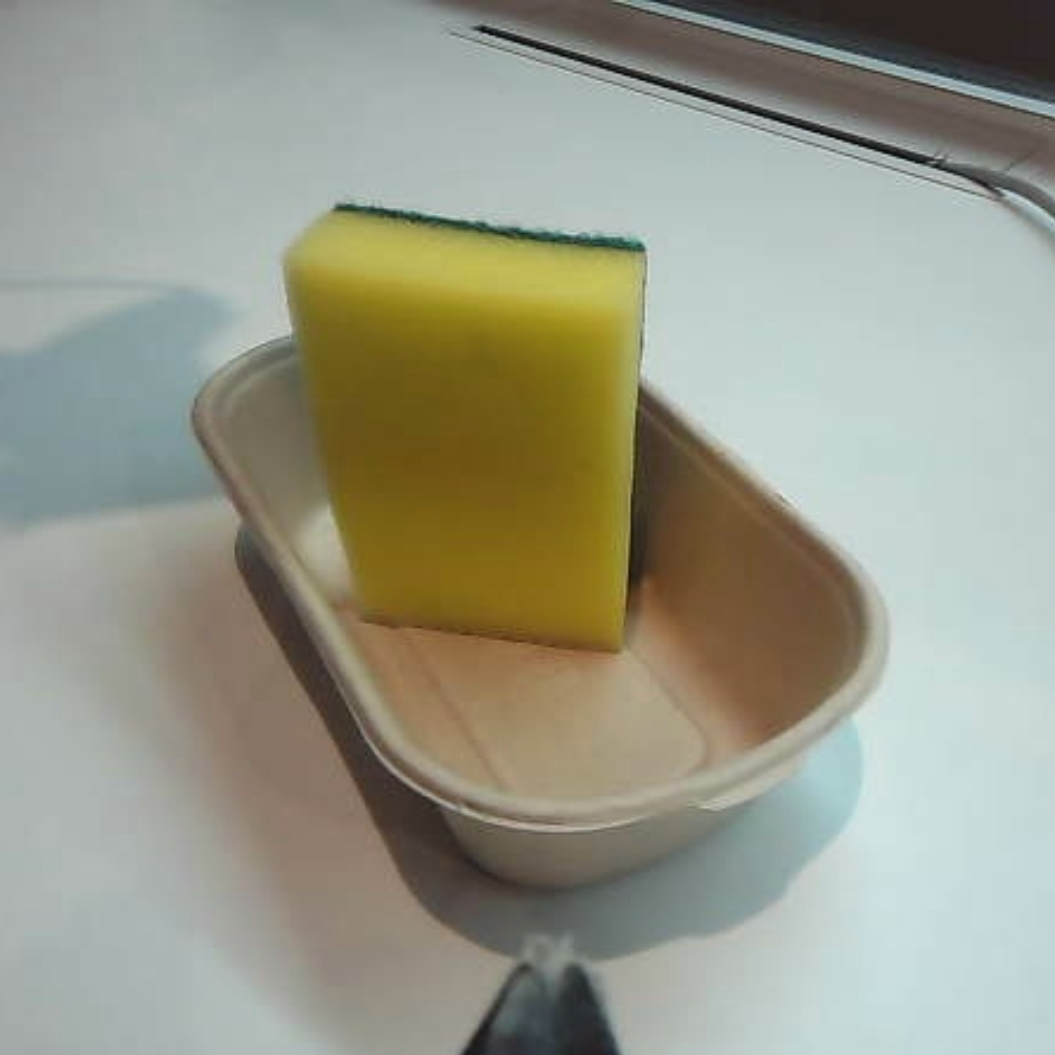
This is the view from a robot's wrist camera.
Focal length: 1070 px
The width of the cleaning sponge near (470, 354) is 2.7 inches.
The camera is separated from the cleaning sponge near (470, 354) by 8.5 inches.
